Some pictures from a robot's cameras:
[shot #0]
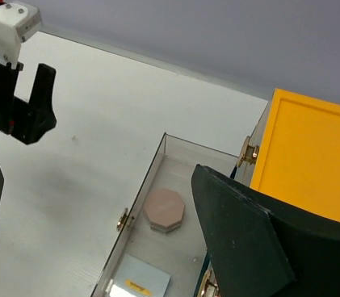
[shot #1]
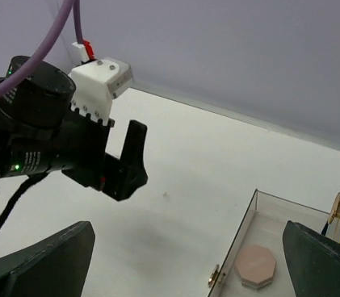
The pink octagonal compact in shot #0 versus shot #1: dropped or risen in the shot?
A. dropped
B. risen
B
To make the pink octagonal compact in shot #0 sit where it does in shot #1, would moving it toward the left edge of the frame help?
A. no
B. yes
A
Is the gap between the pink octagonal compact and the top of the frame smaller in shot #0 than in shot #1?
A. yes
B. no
A
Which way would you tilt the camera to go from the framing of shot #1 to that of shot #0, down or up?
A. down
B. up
A
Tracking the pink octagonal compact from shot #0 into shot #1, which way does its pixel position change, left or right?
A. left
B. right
B
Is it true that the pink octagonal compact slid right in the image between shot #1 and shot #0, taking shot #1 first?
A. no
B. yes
A
